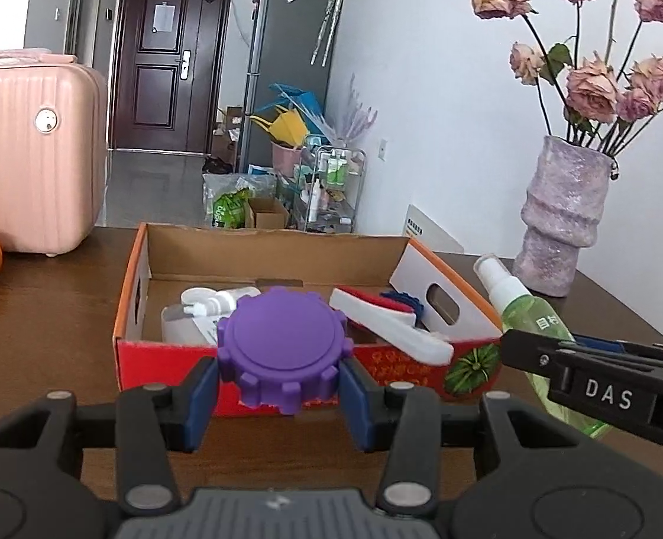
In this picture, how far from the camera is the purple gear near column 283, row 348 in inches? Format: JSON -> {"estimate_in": 6}
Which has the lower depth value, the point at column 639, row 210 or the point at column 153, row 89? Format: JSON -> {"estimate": "point at column 639, row 210"}
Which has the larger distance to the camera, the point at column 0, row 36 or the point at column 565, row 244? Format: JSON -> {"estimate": "point at column 0, row 36"}
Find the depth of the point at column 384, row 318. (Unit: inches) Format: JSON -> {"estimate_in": 13}
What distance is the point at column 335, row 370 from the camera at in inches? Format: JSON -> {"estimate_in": 6}
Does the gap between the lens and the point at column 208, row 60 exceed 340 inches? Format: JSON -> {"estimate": false}
